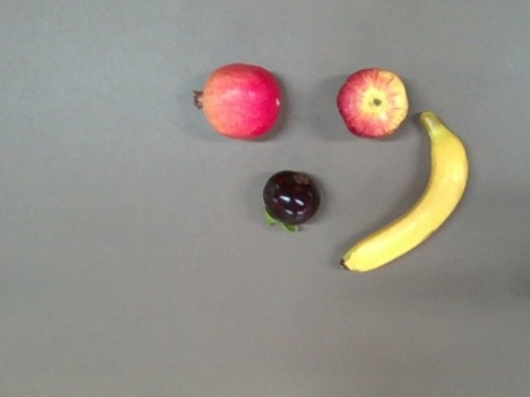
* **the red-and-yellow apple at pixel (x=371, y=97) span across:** 7 centimetres
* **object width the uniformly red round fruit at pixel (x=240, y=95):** 8 centimetres
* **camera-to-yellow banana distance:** 57 centimetres
